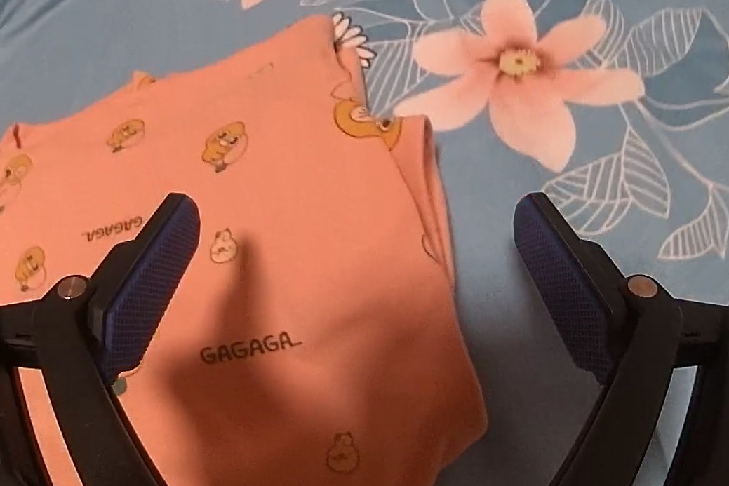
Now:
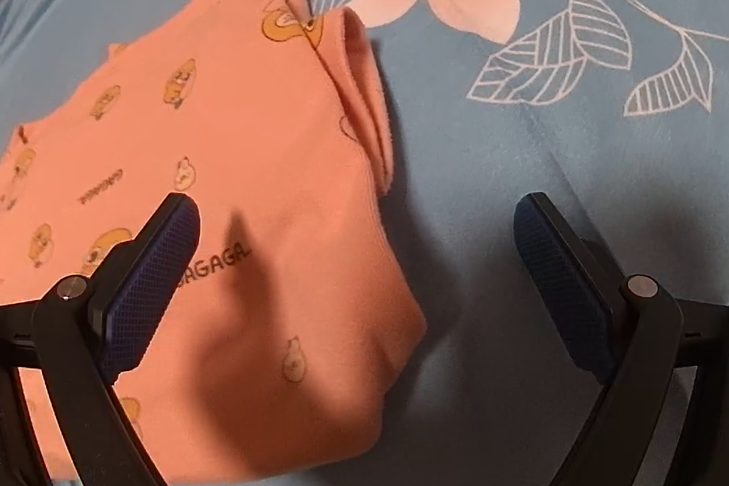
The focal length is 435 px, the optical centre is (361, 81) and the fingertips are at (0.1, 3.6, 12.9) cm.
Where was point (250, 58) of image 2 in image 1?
[315, 145]
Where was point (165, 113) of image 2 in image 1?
[202, 173]
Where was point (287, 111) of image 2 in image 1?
[358, 214]
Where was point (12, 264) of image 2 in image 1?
out of view
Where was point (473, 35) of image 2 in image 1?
[531, 158]
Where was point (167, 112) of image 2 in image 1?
[205, 173]
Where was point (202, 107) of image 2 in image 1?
[250, 181]
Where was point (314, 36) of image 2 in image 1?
[389, 139]
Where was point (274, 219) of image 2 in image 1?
[332, 320]
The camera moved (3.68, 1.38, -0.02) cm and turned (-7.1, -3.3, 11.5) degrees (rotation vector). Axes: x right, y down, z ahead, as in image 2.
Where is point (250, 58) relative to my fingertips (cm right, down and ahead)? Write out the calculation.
In image 1: (315, 145)
Lens distortion: small
With the camera's turn undone = (315, 145) rotated by (7.1, 3.3, -11.5) degrees = (349, 96)
Shift in x = 349 - 250 = 99 px
Pixels from centre = 349 - 361 = -12 px
Depth = (focal length * move right - pixels from centre * move ahead) / shift = (435 * 3.68 - (-12) * (-0.02)) / 99 = (1600.8 - 0.24) / 99 = 1600.56 / 99 = 16.2 cm
Right of the camera = (x - centre x) * depth / focal length = (250 - 361) * 16.2 / 435 = -4.1 cm
Down from the camera = (y - centre y) * depth / focal length = (58 - 81) * 16.2 / 435 = -0.9 cm
From the fingertips = (right, down, depth) - fingertips = (-4.1, -0.9, 16.2) - (0.1, 3.6, 12.9) = (-4.2, -4.5, 3.3) cm
Between the fingers? no
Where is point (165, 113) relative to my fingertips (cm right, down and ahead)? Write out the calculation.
In image 1: (202, 173)
Lens distortion: too large to triangulate
Estimated depth: about 17.5 cm
Right of the camera: about -8.5 cm
Down from the camera: about 1.4 cm
From the fingertips = (right, down, depth) - fingertips = (-8.5, 1.4, 17.5) - (0.1, 3.6, 12.9) = (-8.6, -2.2, 4.6) cm
Between the fingers? no
